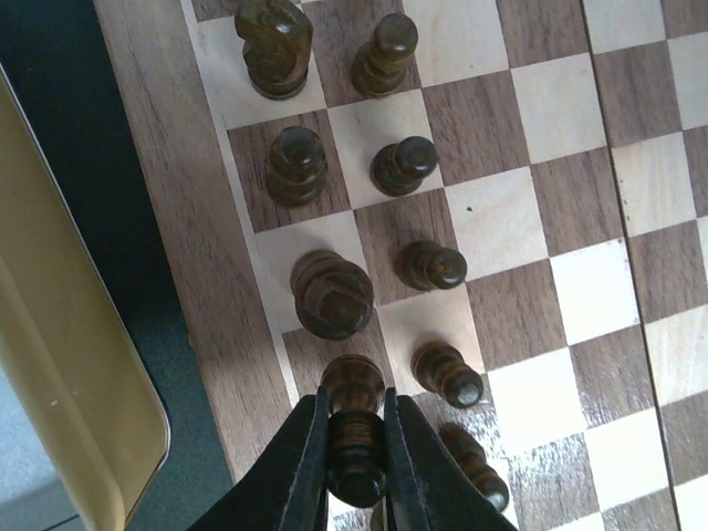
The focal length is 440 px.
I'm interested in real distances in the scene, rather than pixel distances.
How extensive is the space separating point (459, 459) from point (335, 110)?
4.35 inches

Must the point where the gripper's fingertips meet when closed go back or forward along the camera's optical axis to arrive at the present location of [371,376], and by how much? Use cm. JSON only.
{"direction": "forward", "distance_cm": 1.8}

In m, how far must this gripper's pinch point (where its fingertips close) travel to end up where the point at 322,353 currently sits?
0.038

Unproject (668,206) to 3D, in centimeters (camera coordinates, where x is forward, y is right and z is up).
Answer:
(14.6, 10.7, 2.1)

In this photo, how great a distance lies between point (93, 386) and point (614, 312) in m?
0.160

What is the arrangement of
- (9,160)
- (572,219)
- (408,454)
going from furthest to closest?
(572,219) > (9,160) > (408,454)

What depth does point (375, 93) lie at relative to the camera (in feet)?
0.412

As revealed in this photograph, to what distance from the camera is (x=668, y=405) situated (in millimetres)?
151

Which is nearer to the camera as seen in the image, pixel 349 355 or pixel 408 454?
pixel 408 454

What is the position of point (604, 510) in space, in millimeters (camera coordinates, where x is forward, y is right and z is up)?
(150, 87, -85)

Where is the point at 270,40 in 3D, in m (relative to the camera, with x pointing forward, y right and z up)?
(0.093, -0.018, 0.049)

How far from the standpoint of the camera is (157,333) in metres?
0.146

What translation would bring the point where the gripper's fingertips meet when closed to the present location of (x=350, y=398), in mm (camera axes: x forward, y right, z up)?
(7, -2, 2)

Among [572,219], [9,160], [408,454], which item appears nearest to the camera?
[408,454]

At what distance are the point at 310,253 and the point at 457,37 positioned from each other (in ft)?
0.262

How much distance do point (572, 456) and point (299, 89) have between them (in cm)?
14.8

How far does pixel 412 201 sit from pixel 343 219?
0.022 metres

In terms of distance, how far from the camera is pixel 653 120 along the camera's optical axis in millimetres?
143

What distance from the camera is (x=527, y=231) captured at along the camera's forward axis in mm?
139

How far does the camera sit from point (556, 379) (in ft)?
0.472

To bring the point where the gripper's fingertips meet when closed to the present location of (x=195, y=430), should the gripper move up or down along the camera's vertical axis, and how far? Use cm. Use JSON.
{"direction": "down", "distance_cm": 2.4}

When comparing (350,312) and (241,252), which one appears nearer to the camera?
(350,312)

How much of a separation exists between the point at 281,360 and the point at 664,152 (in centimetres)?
14.4

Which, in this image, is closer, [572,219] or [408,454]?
[408,454]

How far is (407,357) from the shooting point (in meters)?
0.136

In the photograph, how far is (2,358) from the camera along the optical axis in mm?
88

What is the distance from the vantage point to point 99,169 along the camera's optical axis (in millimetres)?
140
